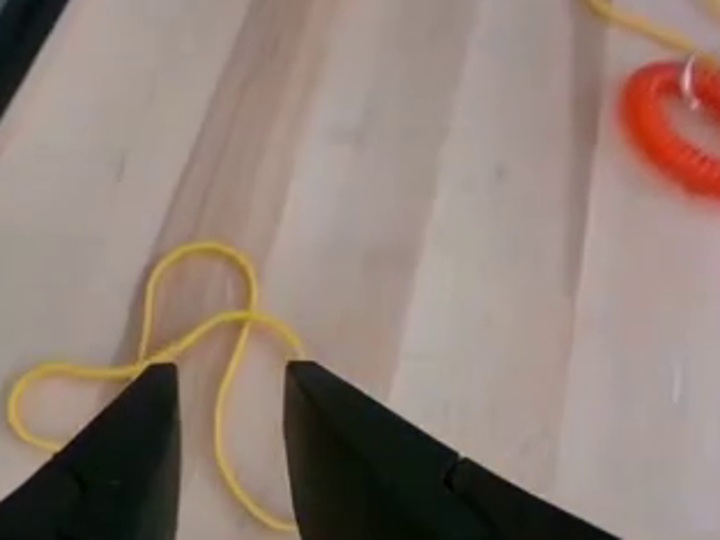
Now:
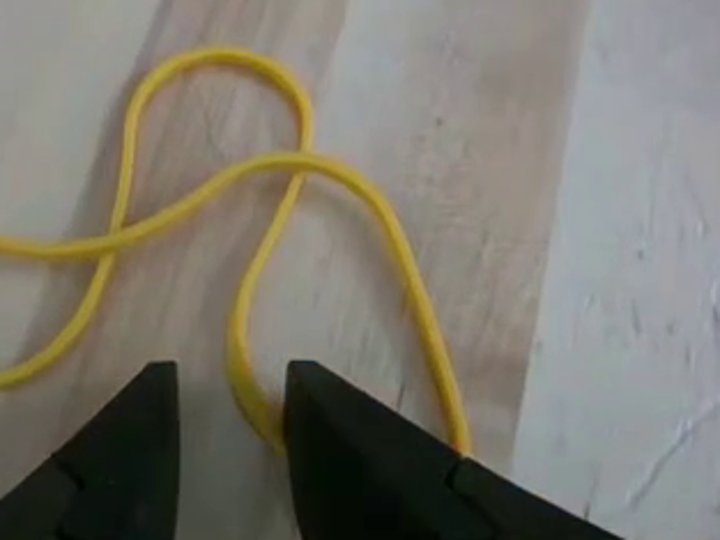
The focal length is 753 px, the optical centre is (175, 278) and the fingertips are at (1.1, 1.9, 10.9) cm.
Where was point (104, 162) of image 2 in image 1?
[133, 318]
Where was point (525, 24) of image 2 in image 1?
[392, 220]
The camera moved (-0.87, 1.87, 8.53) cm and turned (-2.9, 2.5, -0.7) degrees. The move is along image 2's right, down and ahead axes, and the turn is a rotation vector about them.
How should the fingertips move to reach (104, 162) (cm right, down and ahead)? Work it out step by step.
Same point in image 1: (133, 318)
Lens distortion: small
With the camera's turn undone = (133, 318) rotated by (2.9, -2.5, 0.7) degrees = (100, 279)
Disparity in y = 279 - 162 = 117 px
Pixels from centre = 279 - 278 = 1 px
Depth = (focal length * move down - pixels from centre * move ahead) / disparity = (753 * 1.87 - 1 * 8.53) / 117 = (1408.11 - 8.53) / 117 = 1399.58 / 117 = 12.0 cm
Right of the camera = (x - centre x) * depth / focal length = (104 - 175) * 12.0 / 753 = -1.1 cm
Down from the camera = (y - centre y) * depth / focal length = (162 - 278) * 12.0 / 753 = -1.8 cm
From the fingertips = (right, down, depth) - fingertips = (-1.1, -1.8, 12.0) - (1.1, 1.9, 10.9) = (-2.2, -3.7, 1.1) cm
Between the fingers? no
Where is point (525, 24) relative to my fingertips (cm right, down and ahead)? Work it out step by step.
Same point in image 1: (392, 220)
Lens distortion: small
With the camera's turn undone = (392, 220) rotated by (2.9, -2.5, 0.7) degrees = (359, 185)
Disparity in x = 359 - 525 = -166 px
Pixels from centre = 359 - 175 = 184 px
Depth = (focal length * move right - pixels from centre * move ahead) / disparity = (753 * (-0.87) - 184 * 8.53) / (-166) = (-655.11 - 1569.52) / (-166) = -2224.63 / (-166) = 13.4 cm
Right of the camera = (x - centre x) * depth / focal length = (525 - 175) * 13.4 / 753 = 6.2 cm
Down from the camera = (y - centre y) * depth / focal length = (24 - 278) * 13.4 / 753 = -4.5 cm
From the fingertips = (right, down, depth) - fingertips = (6.2, -4.5, 13.4) - (1.1, 1.9, 10.9) = (5.1, -6.4, 2.5) cm
Between the fingers? no
